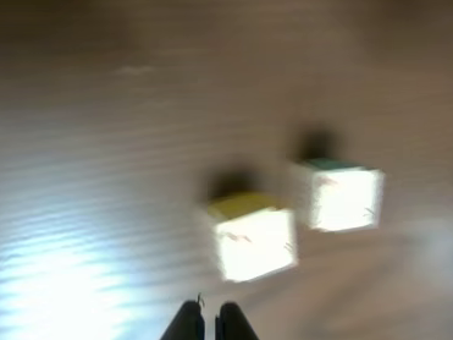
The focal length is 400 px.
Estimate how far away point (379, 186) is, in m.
0.24
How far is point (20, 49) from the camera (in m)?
0.16
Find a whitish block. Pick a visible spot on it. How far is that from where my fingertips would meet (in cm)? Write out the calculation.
Where the fingertips would meet: at (206, 322), depth ≈ 9.5 cm
Whitish block: at (252, 225), depth ≈ 18.2 cm
Forward = object depth - fingertip depth = 18.2 - 9.5 = 8.7 cm
Right of the fingertips ≈ 2.0 cm
Down from the fingertips ≈ -1.4 cm
Distance = √(forward² + right² + down²) = √(8.7² + 2.0² + (-1.4)²) = 9.0 cm
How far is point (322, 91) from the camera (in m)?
0.21
